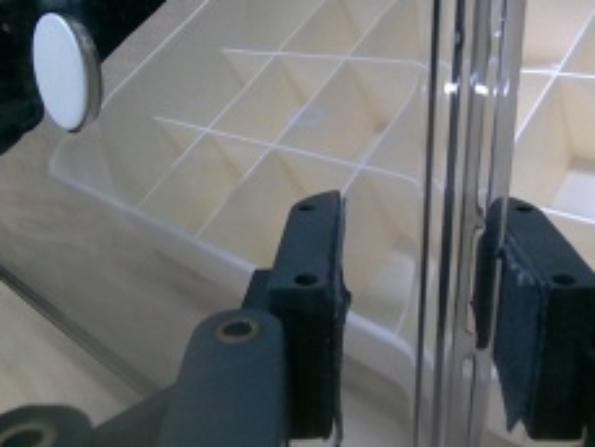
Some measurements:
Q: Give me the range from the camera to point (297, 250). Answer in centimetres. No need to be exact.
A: 9 cm
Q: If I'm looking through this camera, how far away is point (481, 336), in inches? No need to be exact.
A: 3 in
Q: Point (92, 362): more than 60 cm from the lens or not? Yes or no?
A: no
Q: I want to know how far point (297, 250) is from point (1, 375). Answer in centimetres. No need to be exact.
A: 33 cm
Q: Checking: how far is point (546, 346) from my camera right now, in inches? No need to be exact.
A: 3 in
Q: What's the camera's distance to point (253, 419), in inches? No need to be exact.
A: 2 in
